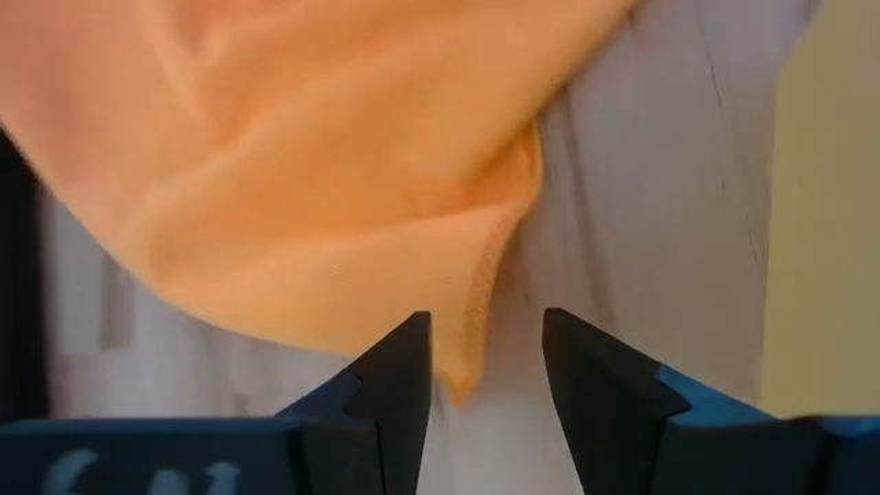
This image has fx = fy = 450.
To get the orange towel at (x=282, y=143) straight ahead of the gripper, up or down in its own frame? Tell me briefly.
The gripper should go up.
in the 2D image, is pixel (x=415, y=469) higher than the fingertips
No.
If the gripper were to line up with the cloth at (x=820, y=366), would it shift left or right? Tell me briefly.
Measured against the claw, the cloth at (x=820, y=366) lies right.
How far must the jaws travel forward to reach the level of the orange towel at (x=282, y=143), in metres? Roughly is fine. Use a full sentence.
Along the gripper's pointing direction, the orange towel at (x=282, y=143) lies ahead of the fingertips by 0.08 metres.
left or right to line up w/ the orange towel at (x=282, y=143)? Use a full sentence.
With the gripper as reference, the orange towel at (x=282, y=143) sits to the left.
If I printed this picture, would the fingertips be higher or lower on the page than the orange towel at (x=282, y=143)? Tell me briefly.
In the picture, the fingertips appear lower than the orange towel at (x=282, y=143).
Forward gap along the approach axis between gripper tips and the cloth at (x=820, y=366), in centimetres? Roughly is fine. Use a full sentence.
For the fingertips to be even with the cloth at (x=820, y=366), the arm must advance 2 centimetres.
